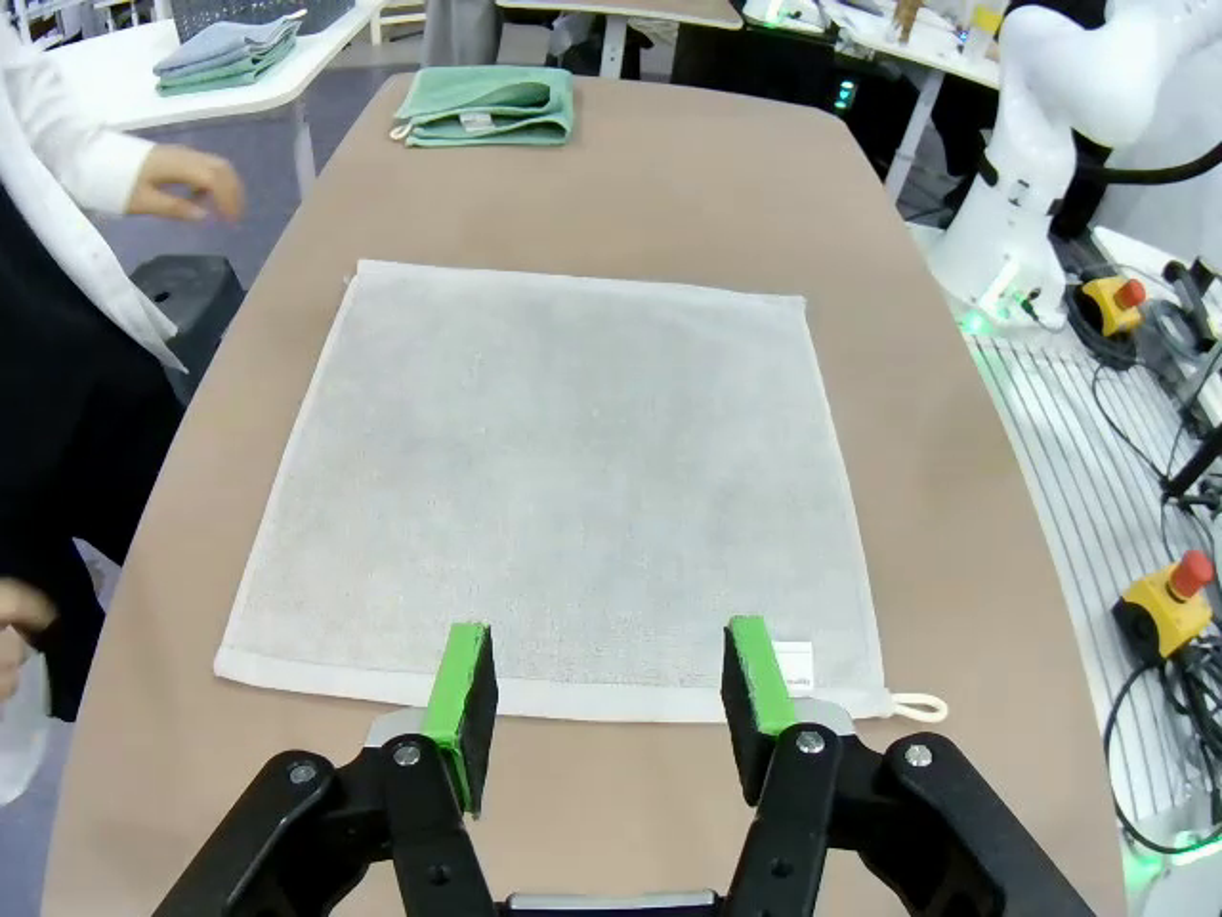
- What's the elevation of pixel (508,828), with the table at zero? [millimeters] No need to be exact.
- Measured up from the table, pixel (508,828) is at 0 millimetres.
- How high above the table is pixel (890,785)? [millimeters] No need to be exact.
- Pixel (890,785) is 232 millimetres above the table.
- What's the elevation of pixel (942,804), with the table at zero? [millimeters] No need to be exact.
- Relative to the table, the height of pixel (942,804) is 239 millimetres.
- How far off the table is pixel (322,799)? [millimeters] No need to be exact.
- Pixel (322,799) is 226 millimetres above the table.
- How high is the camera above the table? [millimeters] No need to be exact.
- The camera is 331 millimetres above the table.
